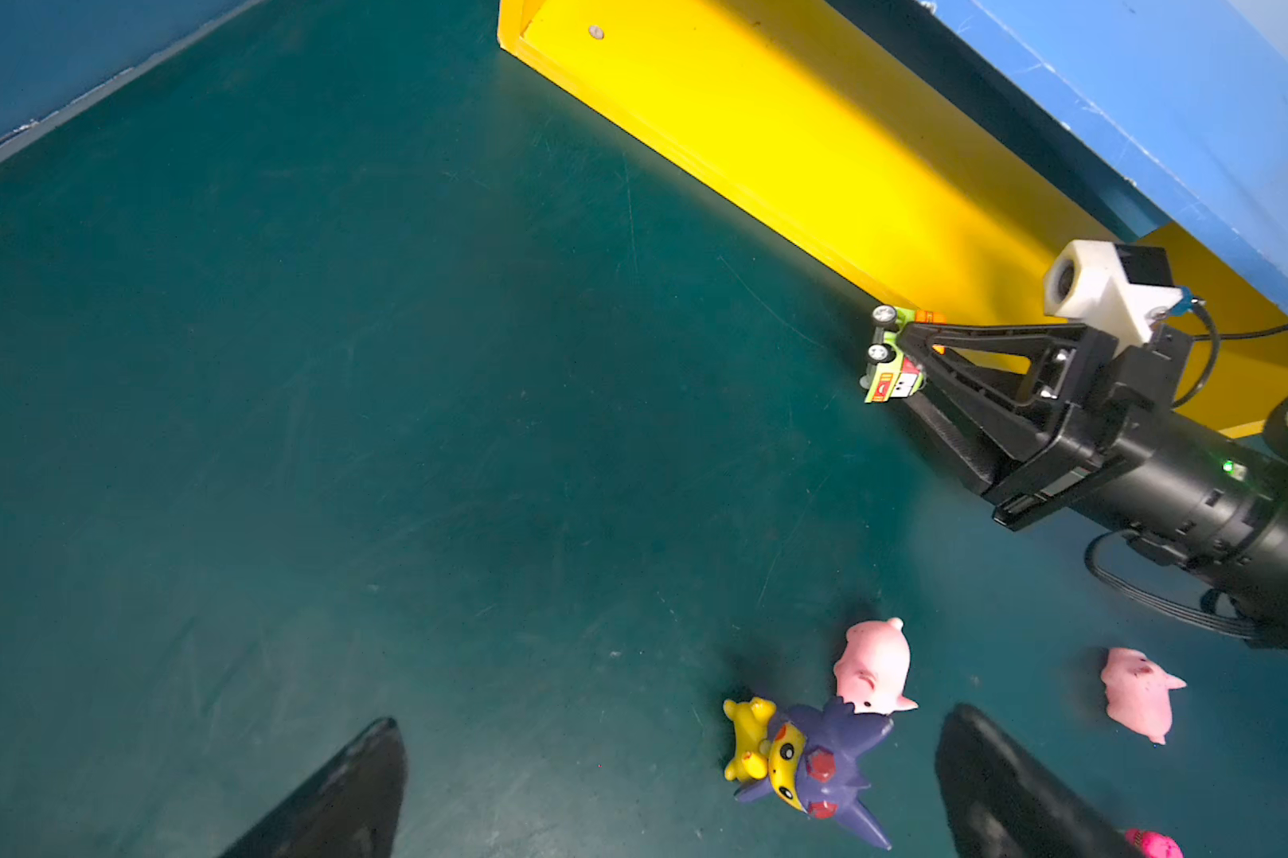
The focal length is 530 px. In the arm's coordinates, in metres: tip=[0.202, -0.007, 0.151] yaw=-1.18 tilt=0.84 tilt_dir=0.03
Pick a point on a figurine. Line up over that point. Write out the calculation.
Figurine: pixel (802, 763)
Spot straight below the gripper: (533, 671)
Offset right in the image ~ 0.093 m
Offset up in the image ~ -0.031 m
Image right, in the arm's axes = (cos(yaw), sin(yaw)) = (cos(-1.18), sin(-1.18)) = (0.381, -0.925)
Image up, in the arm's axes = (-sin(yaw), cos(yaw)) = (0.925, 0.381)
Move = offset right * image right + offset up * image up = 0.093 * (0.381, -0.925) + (-0.031) * (0.925, 0.381) = (0.007, -0.098) m
New position = tip + move = (0.202, -0.007) + (0.007, -0.098) = (0.209, -0.105) m
Distance to move = sqrt(0.007**2 + (-0.098)**2) = 0.098 m
Lined up before moving (within 0.02 m)? 0.098 >= 0.02, so no
